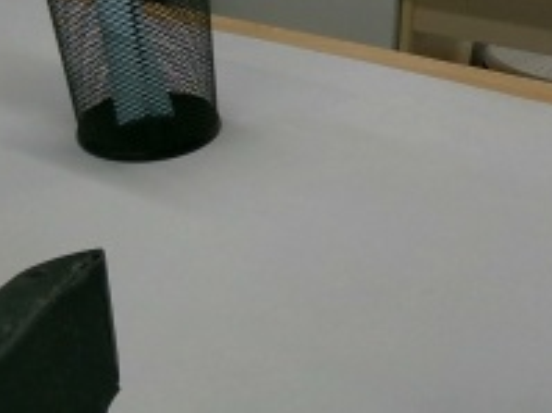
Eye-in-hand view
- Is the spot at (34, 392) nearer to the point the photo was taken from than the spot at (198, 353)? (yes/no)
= Yes.
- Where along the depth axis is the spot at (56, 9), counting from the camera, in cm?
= 30.4
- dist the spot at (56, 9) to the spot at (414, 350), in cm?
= 23.2
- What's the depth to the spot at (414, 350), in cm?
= 21.3
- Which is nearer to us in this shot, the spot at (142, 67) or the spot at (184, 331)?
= spot at (184, 331)
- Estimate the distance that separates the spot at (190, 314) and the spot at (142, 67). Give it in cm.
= 14.0
